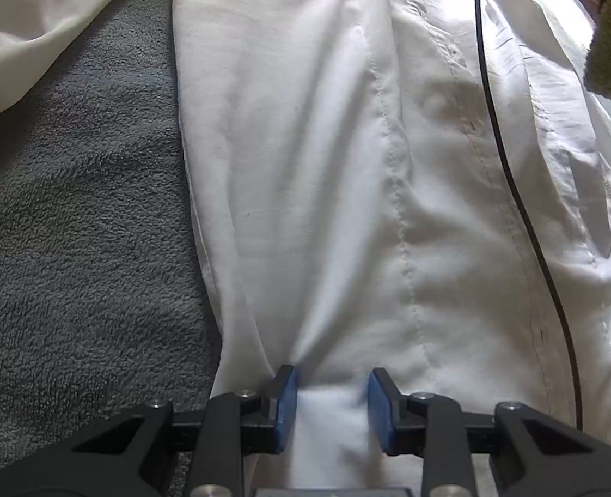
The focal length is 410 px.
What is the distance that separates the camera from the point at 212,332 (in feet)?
0.519

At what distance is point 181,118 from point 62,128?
5.8 centimetres

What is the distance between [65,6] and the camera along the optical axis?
0.523ft

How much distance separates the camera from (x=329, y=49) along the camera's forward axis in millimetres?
216

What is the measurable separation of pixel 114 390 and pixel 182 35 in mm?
176

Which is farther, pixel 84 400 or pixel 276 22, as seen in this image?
pixel 276 22

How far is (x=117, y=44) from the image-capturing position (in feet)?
0.596

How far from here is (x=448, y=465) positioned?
63mm

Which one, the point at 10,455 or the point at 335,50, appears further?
the point at 335,50

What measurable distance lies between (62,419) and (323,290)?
116 mm

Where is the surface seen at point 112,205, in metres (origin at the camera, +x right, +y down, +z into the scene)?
(-0.082, -0.020, 0.158)

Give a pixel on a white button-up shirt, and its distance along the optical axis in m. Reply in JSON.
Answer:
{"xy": [328, 155], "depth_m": 0.186}

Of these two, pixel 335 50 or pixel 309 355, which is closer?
pixel 309 355

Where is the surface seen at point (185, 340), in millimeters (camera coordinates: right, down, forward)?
(-48, 36, 153)

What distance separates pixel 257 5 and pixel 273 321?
186 mm

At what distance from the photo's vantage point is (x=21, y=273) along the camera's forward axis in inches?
5.14

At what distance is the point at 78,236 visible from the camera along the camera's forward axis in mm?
148

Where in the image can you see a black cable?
(504, 157)

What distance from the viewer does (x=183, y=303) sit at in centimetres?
15.7

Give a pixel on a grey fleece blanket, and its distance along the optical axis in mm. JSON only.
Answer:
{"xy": [29, 264], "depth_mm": 134}
